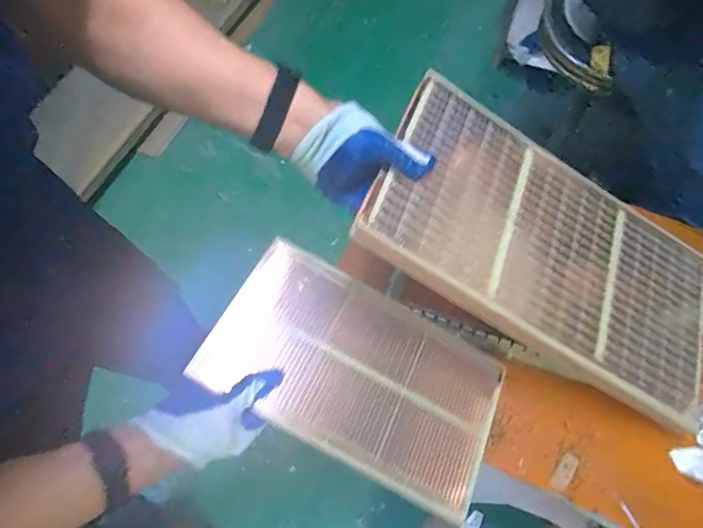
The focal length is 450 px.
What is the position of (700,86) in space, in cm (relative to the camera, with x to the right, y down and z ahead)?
(57.6, -29.2, 72.7)

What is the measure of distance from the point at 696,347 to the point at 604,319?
147mm

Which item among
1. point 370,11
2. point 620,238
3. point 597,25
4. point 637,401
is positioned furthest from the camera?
point 370,11

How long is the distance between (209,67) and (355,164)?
6.70 inches

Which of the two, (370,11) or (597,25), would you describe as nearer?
(597,25)

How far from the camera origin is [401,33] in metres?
1.99

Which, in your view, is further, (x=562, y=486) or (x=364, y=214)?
(x=562, y=486)

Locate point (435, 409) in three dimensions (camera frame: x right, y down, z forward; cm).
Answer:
(10.3, 17.6, 54.6)

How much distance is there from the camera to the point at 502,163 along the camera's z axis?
22.13 inches

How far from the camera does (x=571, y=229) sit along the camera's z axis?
567mm

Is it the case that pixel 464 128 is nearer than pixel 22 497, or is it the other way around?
pixel 22 497

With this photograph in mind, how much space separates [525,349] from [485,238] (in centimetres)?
20.2

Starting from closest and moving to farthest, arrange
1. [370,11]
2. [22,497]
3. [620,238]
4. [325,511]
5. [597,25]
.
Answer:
[22,497], [620,238], [597,25], [325,511], [370,11]

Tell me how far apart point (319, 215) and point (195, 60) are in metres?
0.24

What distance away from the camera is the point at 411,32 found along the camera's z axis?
197.7 cm

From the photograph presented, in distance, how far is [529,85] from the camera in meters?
1.60

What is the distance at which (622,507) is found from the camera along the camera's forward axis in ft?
1.80

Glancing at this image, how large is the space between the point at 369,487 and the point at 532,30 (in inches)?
59.46

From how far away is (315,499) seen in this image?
1129mm

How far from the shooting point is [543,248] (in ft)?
1.78

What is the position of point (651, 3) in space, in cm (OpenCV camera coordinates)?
(48.8, -42.2, 71.8)

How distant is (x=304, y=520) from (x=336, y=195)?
0.93 metres

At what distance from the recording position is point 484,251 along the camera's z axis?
50.7cm
